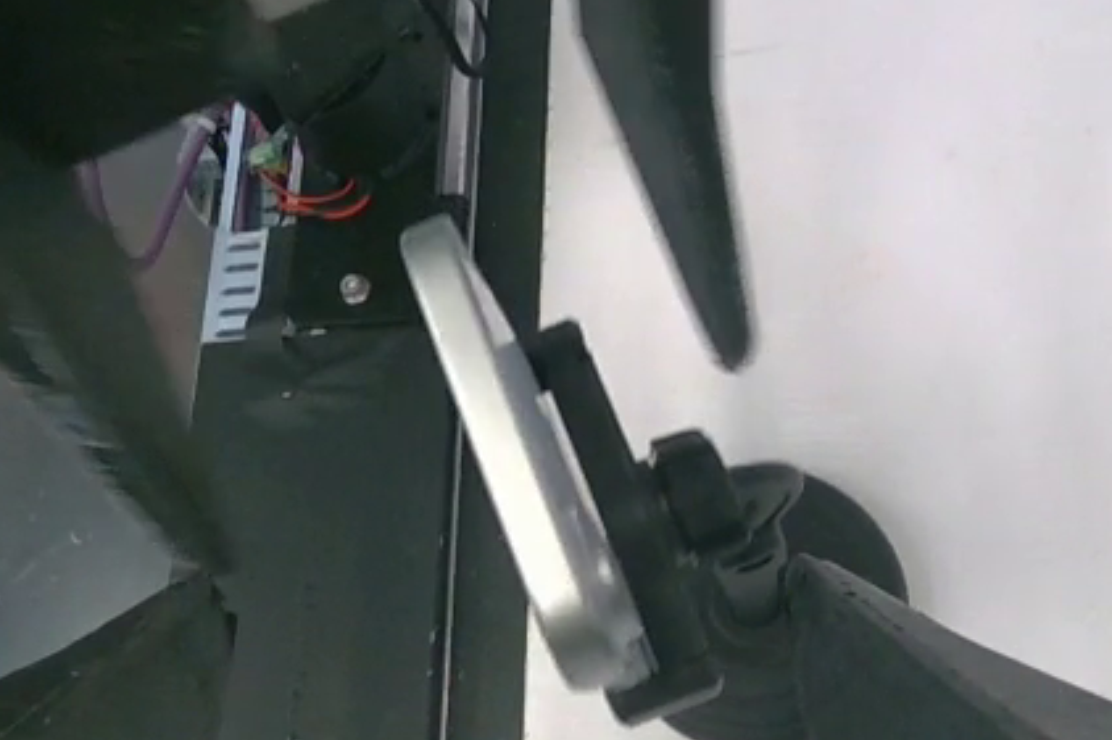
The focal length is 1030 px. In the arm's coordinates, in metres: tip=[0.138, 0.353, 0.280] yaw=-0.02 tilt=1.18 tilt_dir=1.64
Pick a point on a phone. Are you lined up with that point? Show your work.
Phone: at (515, 459)
Spot straight below the gripper: (669, 706)
Offset right in the image ≈ 0.006 m (measured parallel to the ground, though from here the point appears left of the landing spot)
Offset up in the image ≈ 0.014 m
Image right, in the arm's axes = (cos(yaw), sin(yaw)) = (cos(-0.02), sin(-0.02)) = (1.000, -0.020)
Image up, in the arm's axes = (-sin(yaw), cos(yaw)) = (0.020, 1.000)
Move = offset right × image right + offset up × image up = 0.006 × (1.000, -0.020) + 0.014 × (0.020, 1.000) = (0.006, 0.014) m
Target = tip + move = (0.138, 0.353) + (0.006, 0.014) = (0.144, 0.367) m
Distance to move = √(0.006² + 0.014²) = 0.015 m
Lined up (within 0.02 m)? 0.015 < 0.02, so yes
